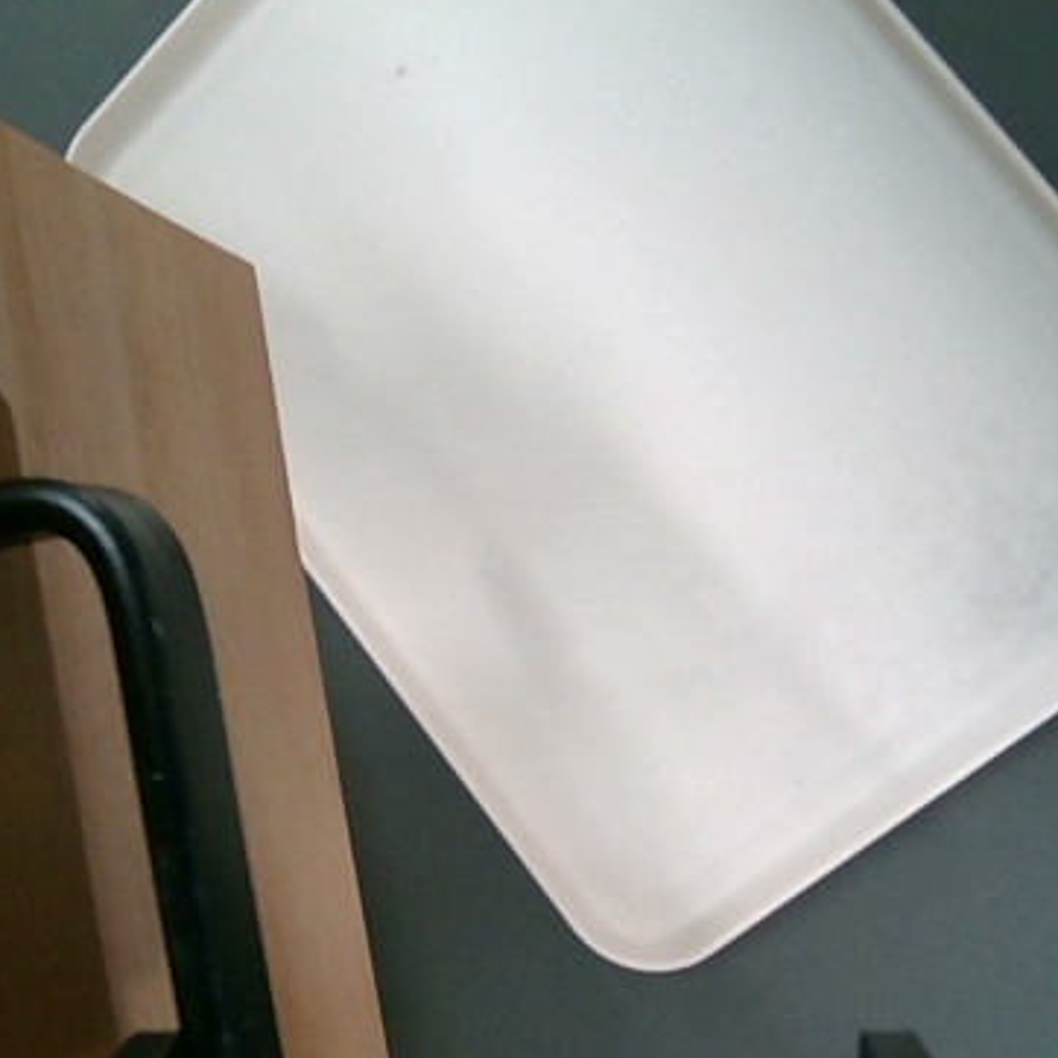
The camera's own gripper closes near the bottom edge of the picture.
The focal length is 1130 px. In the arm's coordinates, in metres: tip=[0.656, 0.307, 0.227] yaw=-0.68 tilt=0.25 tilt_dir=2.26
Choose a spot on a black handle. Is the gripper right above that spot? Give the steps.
Black handle: at (197, 840)
Where the gripper would land: (735, 762)
Error right in the image ≈ -0.033 m
Error up in the image ≈ 0.034 m (measured parallel to the ground, though from here the point appears below the landing spot)
Image right, in the arm's axes = (cos(yaw), sin(yaw)) = (cos(-0.68), sin(-0.68)) = (0.778, -0.629)
Image up, in the arm's axes = (-sin(yaw), cos(yaw)) = (0.629, 0.778)
Move = error right × image right + error up × image up = -0.033 × (0.778, -0.629) + 0.034 × (0.629, 0.778) = (-0.004, 0.047) m
New position = tip + move = (0.656, 0.307) + (-0.004, 0.047) = (0.652, 0.354) m
Distance to move = √((-0.004)² + 0.047²) = 0.047 m
Lined up (within 0.02 m)? 0.047 ≥ 0.02, so no
